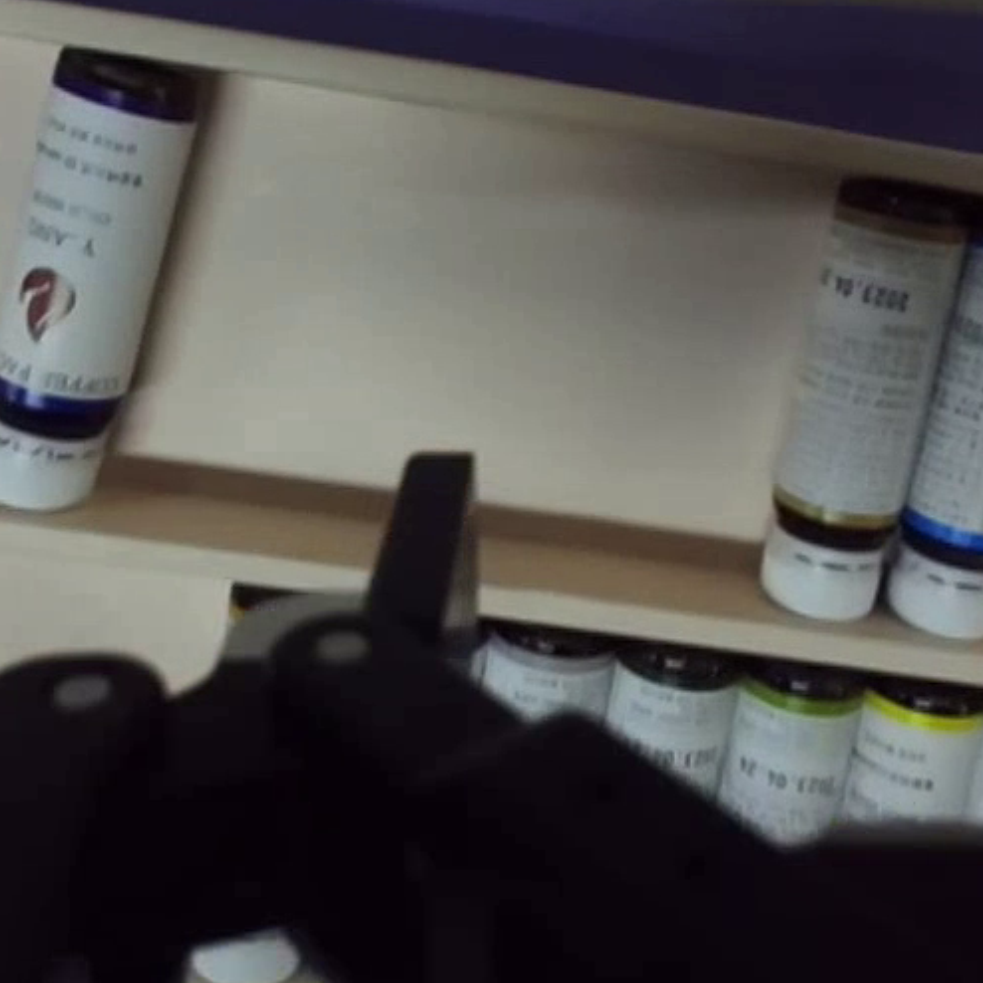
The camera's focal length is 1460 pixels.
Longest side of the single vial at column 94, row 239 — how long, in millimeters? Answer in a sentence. Measured along its longest side, the single vial at column 94, row 239 is about 80 mm.
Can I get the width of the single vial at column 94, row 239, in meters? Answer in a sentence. In reality, the single vial at column 94, row 239 is 0.023 m wide.
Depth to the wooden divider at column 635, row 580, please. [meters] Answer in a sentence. Seen from the camera, the wooden divider at column 635, row 580 lies at a depth of 0.269 m.
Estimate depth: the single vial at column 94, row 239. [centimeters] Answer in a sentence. The single vial at column 94, row 239 sits 24.2 cm from the camera.
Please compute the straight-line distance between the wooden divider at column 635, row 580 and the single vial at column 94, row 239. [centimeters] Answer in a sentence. The single vial at column 94, row 239 lies at a distance from the wooden divider at column 635, row 580 of about 11.2 cm.
